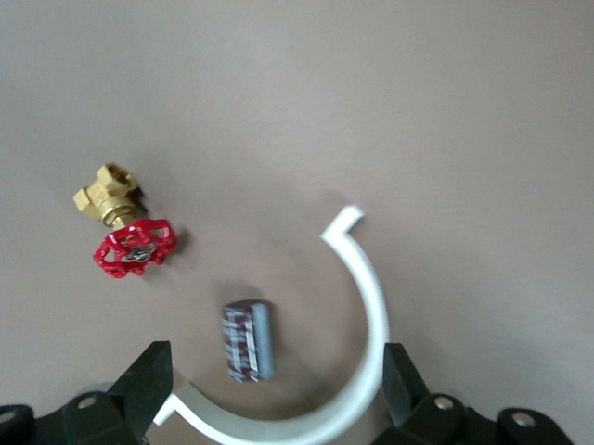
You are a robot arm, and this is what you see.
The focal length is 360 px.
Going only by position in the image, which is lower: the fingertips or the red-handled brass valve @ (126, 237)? the fingertips
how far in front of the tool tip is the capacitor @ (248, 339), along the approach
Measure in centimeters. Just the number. 6.4
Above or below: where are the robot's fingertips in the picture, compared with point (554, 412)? above
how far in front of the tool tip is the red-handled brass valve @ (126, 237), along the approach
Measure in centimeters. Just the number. 5.8
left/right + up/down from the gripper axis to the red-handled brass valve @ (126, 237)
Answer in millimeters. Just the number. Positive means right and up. (-95, 50)
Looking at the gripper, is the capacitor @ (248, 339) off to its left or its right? left
